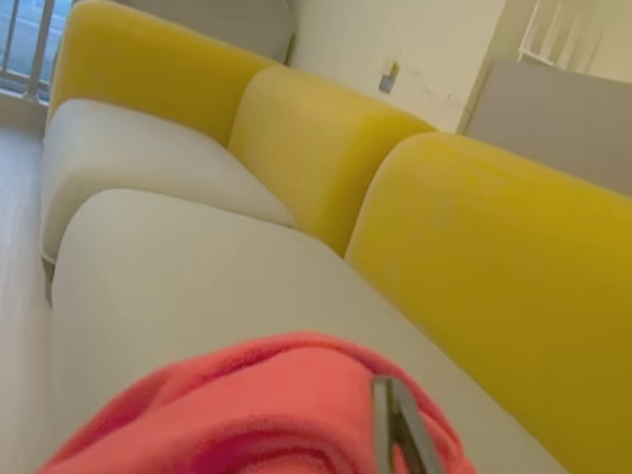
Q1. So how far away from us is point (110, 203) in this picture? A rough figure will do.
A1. 1.4 metres

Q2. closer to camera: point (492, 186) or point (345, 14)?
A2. point (492, 186)

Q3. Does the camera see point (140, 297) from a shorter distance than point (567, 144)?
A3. yes

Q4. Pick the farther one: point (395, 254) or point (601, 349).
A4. point (395, 254)

